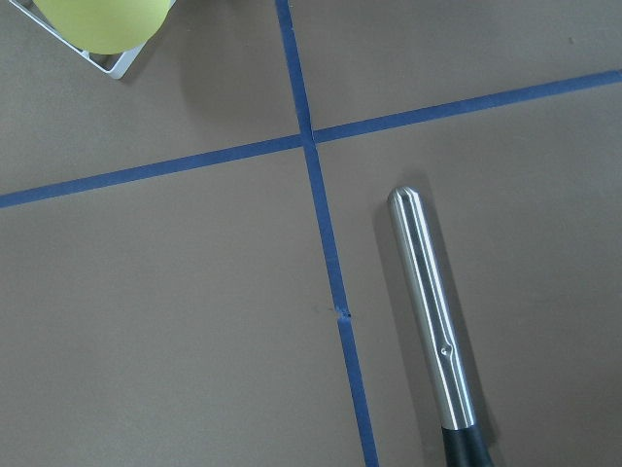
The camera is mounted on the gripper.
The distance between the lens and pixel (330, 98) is 13.5 inches.
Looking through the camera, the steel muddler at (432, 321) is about 12.7 inches away.
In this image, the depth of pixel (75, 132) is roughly 13.9 inches.
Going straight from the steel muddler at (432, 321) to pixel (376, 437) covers 3.9 inches.
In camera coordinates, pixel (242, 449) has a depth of 13.5 inches.
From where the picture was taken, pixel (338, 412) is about 13.4 inches away.
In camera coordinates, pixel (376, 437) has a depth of 13.4 inches.
